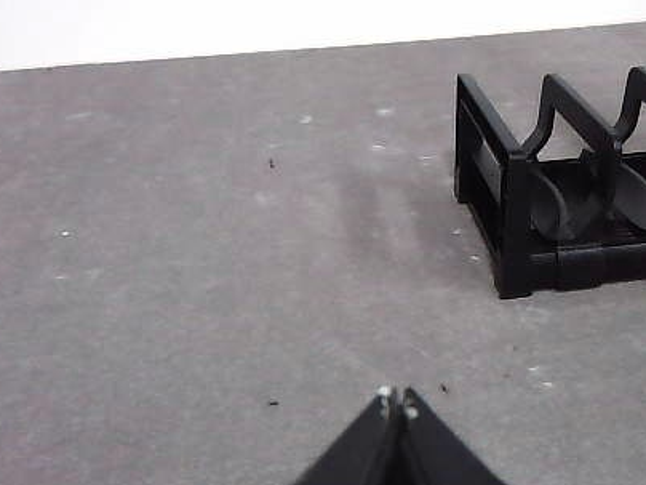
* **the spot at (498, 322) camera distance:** 0.344 m
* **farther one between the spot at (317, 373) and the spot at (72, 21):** The spot at (72, 21)
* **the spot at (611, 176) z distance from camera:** 0.339 m
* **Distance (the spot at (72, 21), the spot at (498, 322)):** 0.571 m
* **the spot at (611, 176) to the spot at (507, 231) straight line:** 0.057 m
